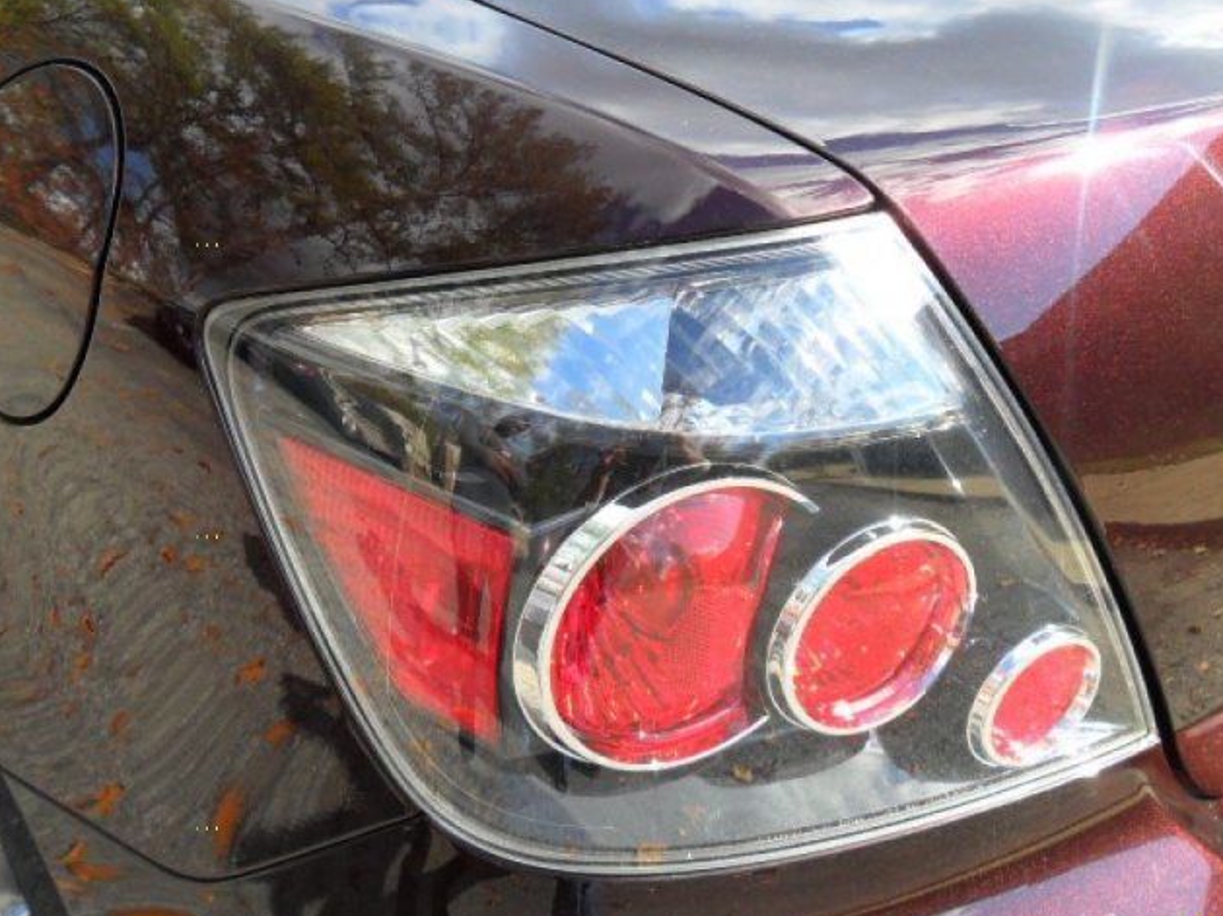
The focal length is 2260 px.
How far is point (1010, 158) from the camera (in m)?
0.906
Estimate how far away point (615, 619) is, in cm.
86.9
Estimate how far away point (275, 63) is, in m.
0.980
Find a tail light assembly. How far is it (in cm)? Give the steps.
Location: (681, 549)
Edge pixels: (238, 440), (1132, 666)
Size in pixels = sqrt((1132 - 238)**2 + (666 - 440)**2) = 922 px
Actual size ~ 36.0 cm
Depth = focal length * actual size / size in pixels = 2260 * 36.0 / 922 = 88.2 cm
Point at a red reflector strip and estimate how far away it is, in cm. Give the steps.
Location: (411, 582)
Edge pixels: (290, 438), (496, 738)
Size in pixels = sqrt((496 - 290)**2 + (738 - 438)**2) = 364 px
Actual size ~ 14.3 cm
Depth = focal length * actual size / size in pixels = 2260 * 14.3 / 364 = 88.8 cm
